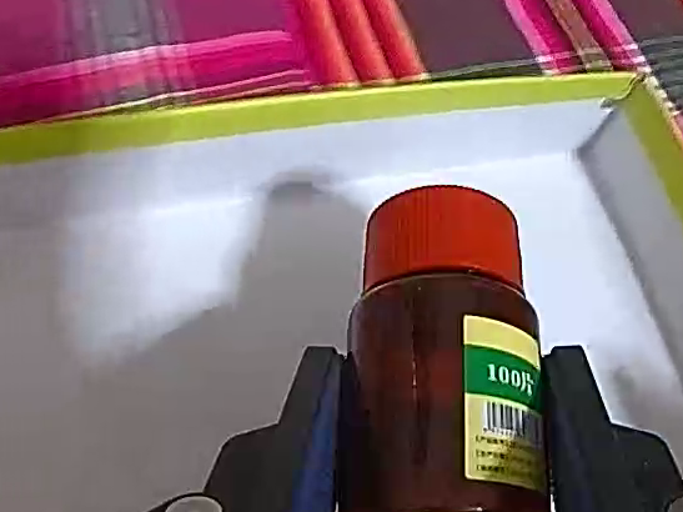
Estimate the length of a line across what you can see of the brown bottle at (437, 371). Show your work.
True span: about 2.7 cm
Edges: (353, 371), (540, 371)
Span in the image = 540 - 353 = 187 px
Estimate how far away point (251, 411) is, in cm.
14.8
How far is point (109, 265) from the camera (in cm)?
15.5
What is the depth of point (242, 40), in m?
0.205
